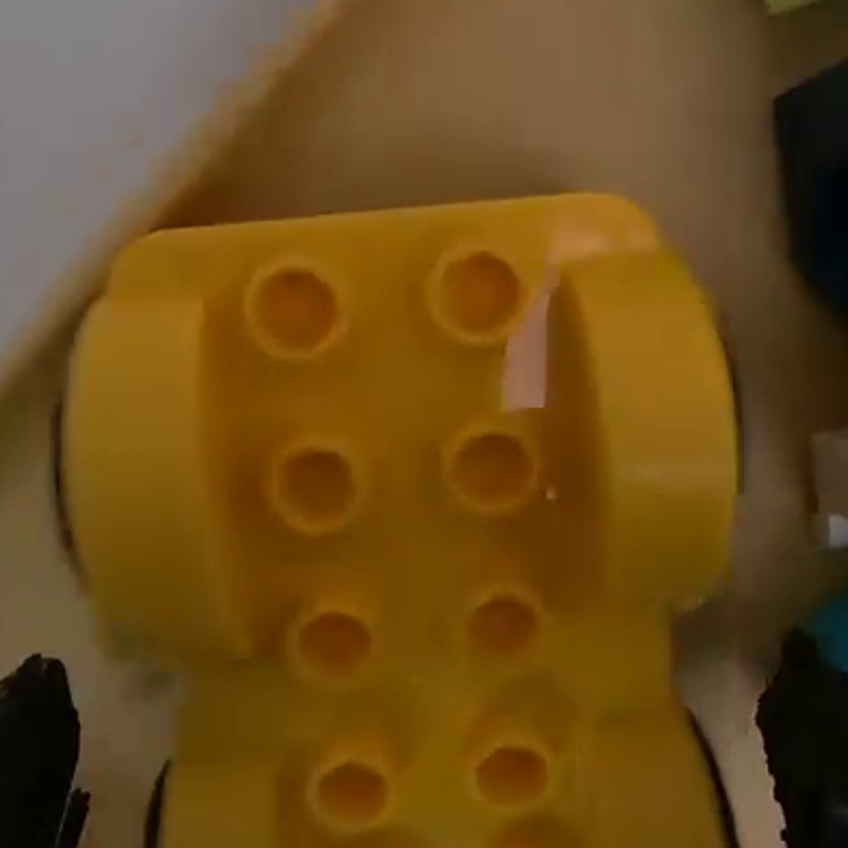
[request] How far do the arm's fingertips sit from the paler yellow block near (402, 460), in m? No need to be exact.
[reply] Around 0.03 m to the paler yellow block near (402, 460).
